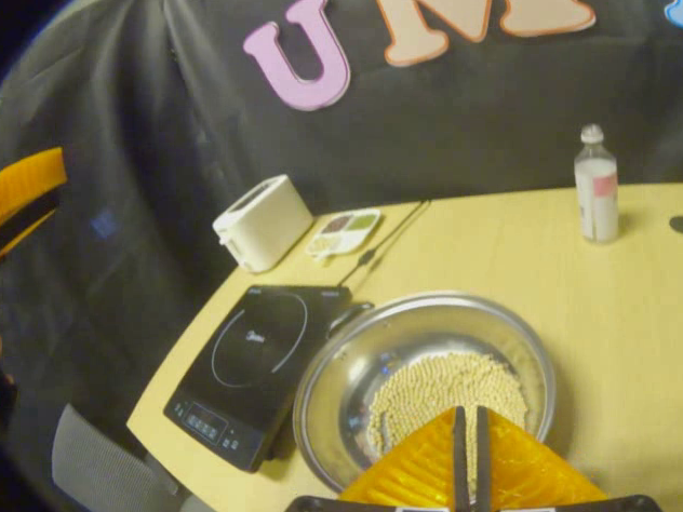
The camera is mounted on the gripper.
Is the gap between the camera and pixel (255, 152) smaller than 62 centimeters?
No
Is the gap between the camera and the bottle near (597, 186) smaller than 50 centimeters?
Yes
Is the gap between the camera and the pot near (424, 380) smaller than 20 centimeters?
No
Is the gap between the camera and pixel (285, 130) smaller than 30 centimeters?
No
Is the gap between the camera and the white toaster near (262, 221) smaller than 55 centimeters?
No
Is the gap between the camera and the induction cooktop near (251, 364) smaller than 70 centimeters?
Yes
